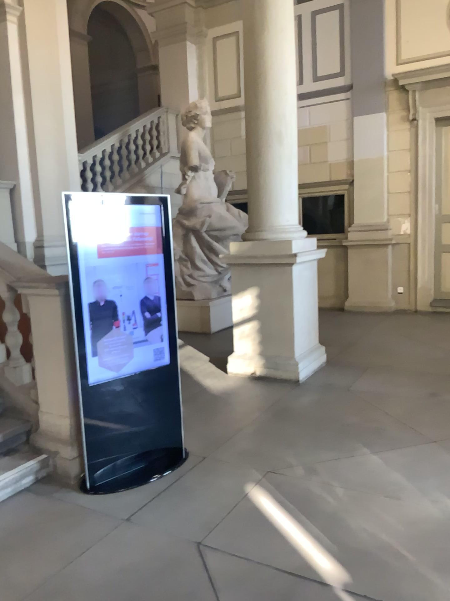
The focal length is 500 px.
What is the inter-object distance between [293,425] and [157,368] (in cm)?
127

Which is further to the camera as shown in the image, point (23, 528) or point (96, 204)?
point (96, 204)

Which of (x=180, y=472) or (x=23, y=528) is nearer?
(x=23, y=528)

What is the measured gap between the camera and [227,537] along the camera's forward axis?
2545mm

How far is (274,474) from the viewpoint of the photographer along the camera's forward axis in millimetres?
3182

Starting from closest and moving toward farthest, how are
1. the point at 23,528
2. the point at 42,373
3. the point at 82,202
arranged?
the point at 23,528 < the point at 82,202 < the point at 42,373

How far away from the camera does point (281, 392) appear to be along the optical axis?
484cm

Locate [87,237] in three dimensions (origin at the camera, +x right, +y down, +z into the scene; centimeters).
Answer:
(-85, -35, 310)

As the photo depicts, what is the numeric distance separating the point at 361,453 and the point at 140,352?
1.65 metres

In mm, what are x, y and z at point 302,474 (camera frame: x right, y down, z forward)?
(494, 1135, 3160)

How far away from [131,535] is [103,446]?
67cm

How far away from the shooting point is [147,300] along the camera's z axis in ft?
11.0

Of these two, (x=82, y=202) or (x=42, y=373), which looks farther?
(x=42, y=373)

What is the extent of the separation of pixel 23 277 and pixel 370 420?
2.82 metres

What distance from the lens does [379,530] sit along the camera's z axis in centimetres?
254

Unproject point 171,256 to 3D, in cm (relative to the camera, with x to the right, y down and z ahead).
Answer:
(-44, -32, 420)

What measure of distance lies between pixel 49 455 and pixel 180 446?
2.87ft

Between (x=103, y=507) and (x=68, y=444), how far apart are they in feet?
1.91

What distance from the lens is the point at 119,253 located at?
320 centimetres

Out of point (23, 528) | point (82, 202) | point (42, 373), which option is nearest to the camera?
point (23, 528)

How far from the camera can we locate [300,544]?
2455 mm

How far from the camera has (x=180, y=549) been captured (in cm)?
246

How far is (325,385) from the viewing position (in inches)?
194
